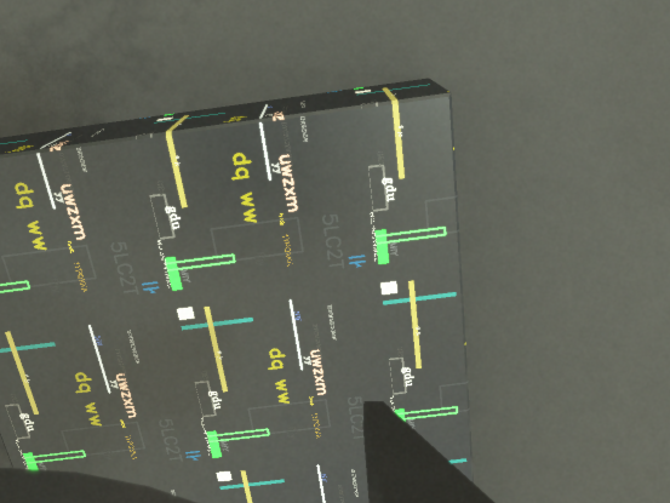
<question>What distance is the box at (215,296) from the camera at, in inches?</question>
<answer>About 7.2 in.</answer>
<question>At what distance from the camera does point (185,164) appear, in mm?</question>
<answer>That's 168 mm.</answer>
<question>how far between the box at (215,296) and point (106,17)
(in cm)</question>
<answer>I'd say 8.8 cm.</answer>
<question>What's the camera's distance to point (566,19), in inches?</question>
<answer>It's about 7.6 in away.</answer>
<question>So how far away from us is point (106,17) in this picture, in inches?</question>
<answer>Roughly 7.4 in.</answer>
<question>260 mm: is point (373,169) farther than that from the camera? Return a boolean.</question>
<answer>False</answer>
